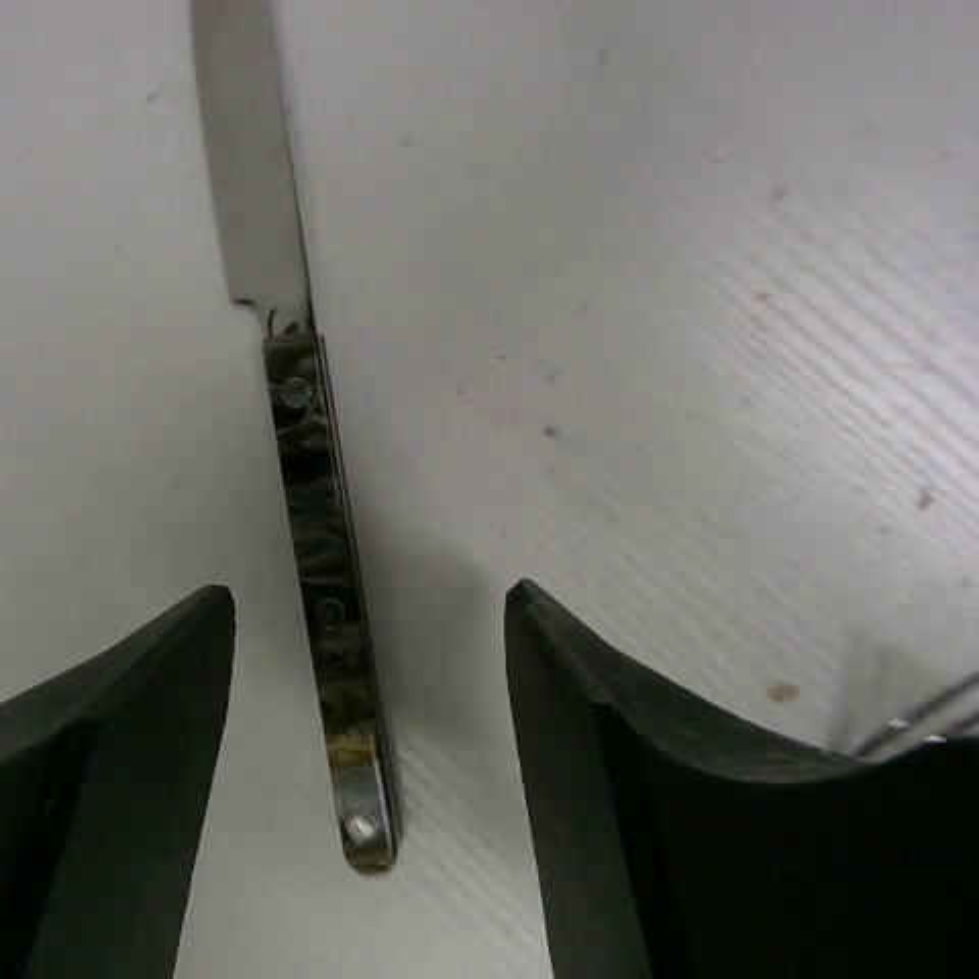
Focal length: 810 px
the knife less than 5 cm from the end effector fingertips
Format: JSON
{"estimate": false}

